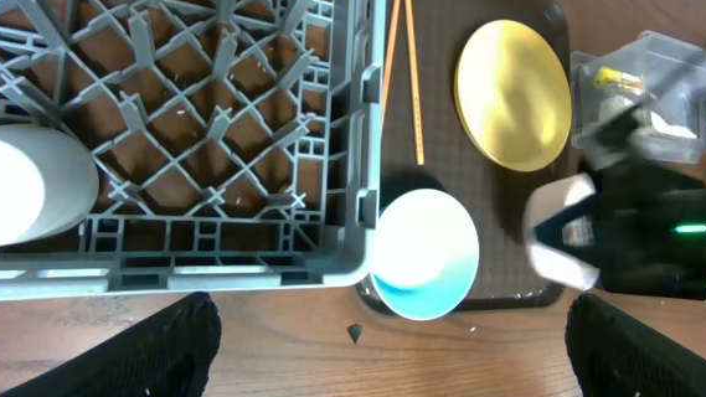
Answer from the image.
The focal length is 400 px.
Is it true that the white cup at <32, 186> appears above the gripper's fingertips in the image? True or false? true
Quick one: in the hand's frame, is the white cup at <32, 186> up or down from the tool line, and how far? down 0.024 meters
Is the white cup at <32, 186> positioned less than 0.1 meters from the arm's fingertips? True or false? false
